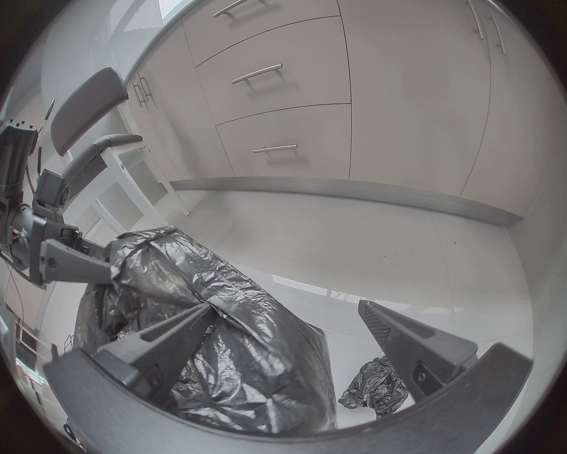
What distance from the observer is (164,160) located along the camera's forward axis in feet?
2.321

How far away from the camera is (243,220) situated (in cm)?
58.4

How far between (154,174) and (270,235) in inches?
41.94

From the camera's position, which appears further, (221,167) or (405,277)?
(221,167)

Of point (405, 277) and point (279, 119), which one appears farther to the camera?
point (279, 119)

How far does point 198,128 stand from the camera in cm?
49.0

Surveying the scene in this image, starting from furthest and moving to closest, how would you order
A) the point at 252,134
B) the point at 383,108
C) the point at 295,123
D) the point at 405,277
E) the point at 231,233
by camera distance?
1. the point at 231,233
2. the point at 252,134
3. the point at 295,123
4. the point at 405,277
5. the point at 383,108

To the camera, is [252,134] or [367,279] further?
[252,134]

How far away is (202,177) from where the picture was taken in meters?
0.700

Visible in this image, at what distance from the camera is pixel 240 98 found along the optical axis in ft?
1.200

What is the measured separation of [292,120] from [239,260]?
17.16 inches

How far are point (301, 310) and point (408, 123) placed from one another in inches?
20.15

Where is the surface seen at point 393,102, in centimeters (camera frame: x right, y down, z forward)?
(25.3, -28.7, 24.3)

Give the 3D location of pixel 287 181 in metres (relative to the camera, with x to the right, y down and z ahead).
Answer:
(0.018, -0.186, 0.620)

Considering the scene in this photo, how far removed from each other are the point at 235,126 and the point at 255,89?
144 millimetres

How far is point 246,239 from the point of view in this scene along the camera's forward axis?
509 mm

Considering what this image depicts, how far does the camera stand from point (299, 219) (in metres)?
0.525

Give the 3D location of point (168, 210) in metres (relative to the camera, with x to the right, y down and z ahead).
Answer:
(-0.715, -0.105, 0.806)

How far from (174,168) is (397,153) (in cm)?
102.0

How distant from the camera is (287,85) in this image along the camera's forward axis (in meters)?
0.305

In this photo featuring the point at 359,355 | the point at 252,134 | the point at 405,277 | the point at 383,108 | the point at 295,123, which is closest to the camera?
the point at 359,355

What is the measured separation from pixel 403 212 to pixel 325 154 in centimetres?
34.1

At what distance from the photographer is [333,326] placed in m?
0.282
